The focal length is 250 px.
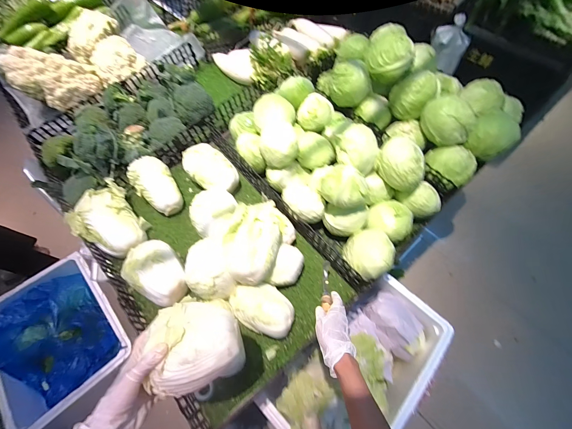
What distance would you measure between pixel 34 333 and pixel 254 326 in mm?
1300

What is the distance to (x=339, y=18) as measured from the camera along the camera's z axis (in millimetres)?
2096

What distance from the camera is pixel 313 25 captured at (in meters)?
1.144

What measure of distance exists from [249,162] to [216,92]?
41.0cm

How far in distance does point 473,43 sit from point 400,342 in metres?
1.758

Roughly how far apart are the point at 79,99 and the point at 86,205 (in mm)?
509

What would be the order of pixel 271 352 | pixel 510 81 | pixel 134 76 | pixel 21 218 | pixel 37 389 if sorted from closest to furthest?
pixel 271 352, pixel 134 76, pixel 37 389, pixel 510 81, pixel 21 218

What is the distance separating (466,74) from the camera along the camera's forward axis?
1.651m

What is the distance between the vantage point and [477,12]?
142.6 centimetres

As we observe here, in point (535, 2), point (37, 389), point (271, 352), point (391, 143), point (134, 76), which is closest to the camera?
point (271, 352)

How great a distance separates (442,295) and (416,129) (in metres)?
1.192

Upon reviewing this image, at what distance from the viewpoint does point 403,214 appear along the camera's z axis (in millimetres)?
709

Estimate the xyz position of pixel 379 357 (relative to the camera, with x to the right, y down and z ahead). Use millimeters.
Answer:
(298, 457, 817)

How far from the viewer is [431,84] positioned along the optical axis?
805mm

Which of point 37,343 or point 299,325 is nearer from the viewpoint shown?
point 299,325

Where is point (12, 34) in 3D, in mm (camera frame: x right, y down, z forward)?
(-1240, -817, 1157)

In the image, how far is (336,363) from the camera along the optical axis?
42.8cm

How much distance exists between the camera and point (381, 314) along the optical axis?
0.873 m

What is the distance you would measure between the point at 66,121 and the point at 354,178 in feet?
3.342

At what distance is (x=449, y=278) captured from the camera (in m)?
1.498

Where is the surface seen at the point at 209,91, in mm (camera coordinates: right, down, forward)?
(-303, -490, 1016)

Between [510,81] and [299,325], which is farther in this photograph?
[510,81]

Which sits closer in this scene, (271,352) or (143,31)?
(271,352)
